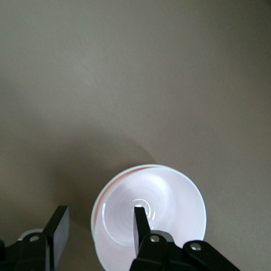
Does the TCP fall short of the bowl at 165,189 after 0.2 metres along its heading? Answer yes or no. -> no
Please say if the bowl at 165,189 is on the left or right of the tool. Answer in a sentence. -> It's right for the bowl at 165,189.
